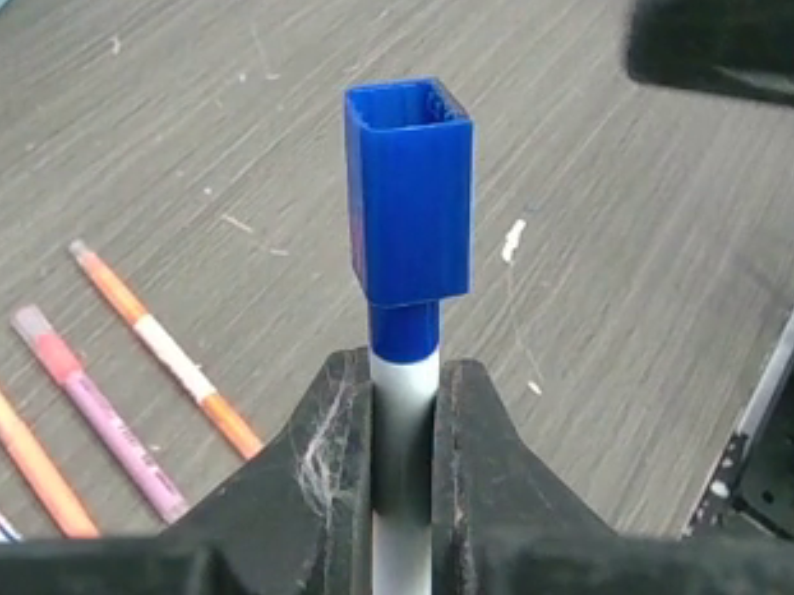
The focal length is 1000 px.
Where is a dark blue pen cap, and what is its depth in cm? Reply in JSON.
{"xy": [407, 126], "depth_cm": 11.4}
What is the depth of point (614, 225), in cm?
57.8
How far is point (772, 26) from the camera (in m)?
0.130
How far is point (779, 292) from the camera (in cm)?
58.4
